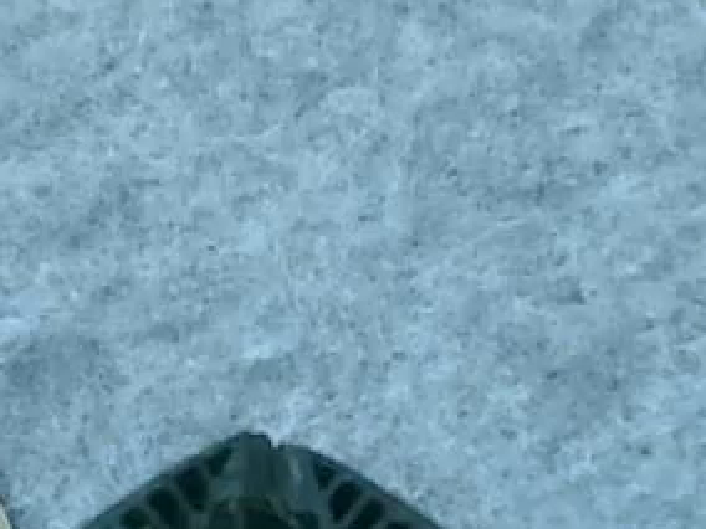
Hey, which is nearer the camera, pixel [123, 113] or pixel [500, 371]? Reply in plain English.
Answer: For pixel [123, 113] versus pixel [500, 371], closer to the camera is pixel [500, 371].
